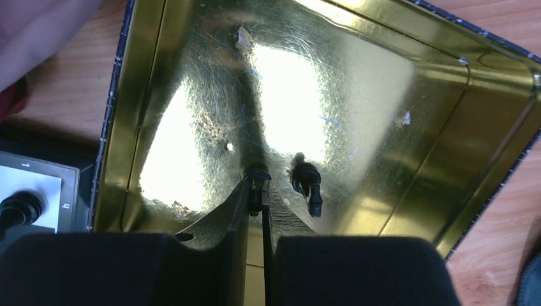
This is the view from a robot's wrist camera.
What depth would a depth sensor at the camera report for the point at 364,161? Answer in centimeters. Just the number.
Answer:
17.0
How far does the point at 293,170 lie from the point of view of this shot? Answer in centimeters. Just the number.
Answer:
16.8
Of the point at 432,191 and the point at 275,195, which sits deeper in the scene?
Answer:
point at 432,191
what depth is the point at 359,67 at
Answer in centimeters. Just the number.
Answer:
14.8
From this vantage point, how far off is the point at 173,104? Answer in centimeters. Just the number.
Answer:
14.5
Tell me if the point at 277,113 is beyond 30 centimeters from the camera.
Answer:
Nope.
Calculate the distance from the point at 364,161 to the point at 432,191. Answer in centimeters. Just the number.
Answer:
4.2
